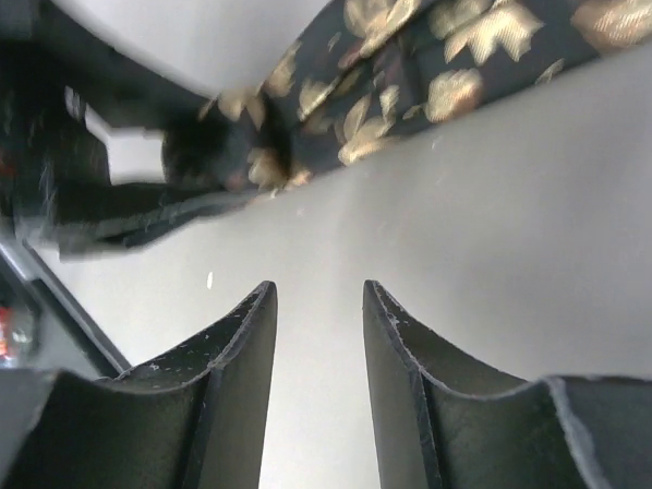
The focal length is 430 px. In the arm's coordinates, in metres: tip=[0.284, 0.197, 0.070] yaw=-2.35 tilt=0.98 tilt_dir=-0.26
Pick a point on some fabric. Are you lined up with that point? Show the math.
Fabric: at (415, 47)
Going straight down, the gripper lands at: (395, 269)
Error right in the picture ≈ 0.013 m
Error up in the picture ≈ 0.093 m
Picture right, in the arm's axes = (cos(yaw), sin(yaw)) = (cos(-2.35), sin(-2.35)) = (-0.703, -0.711)
Picture up, in the arm's axes = (-sin(yaw), cos(yaw)) = (0.711, -0.703)
Move = error right × picture right + error up × picture up = 0.013 × (-0.703, -0.711) + 0.093 × (0.711, -0.703) = (0.057, -0.075) m
Goal = tip + move = (0.284, 0.197) + (0.057, -0.075) = (0.341, 0.122) m
Distance to move = √(0.057² + (-0.075)²) = 0.094 m
Lined up (within 0.02 m)? 0.094 ≥ 0.02, so no
